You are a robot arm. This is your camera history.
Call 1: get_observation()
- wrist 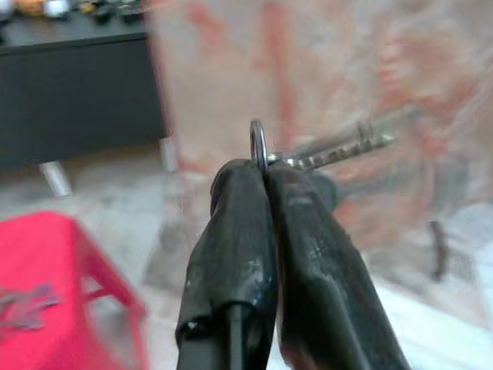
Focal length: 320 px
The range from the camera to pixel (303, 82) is 38.3 cm.
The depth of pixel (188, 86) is 32.8 cm.
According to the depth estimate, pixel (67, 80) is 86.1 cm from the camera.
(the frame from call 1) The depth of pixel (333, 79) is 40.0 cm.
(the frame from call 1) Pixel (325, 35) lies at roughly 35.9 cm from the camera.
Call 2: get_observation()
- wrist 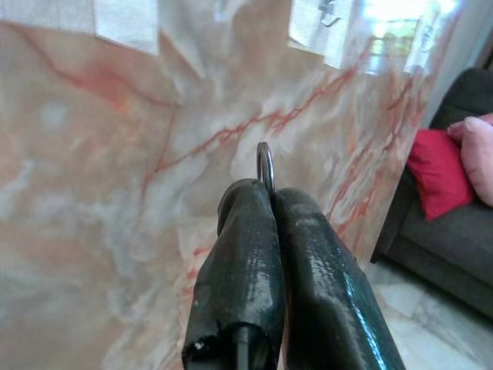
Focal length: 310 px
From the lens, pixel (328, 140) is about 33.0 cm away.
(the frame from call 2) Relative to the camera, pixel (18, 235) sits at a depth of 14.7 cm.
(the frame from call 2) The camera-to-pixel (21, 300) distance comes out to 16.2 cm.
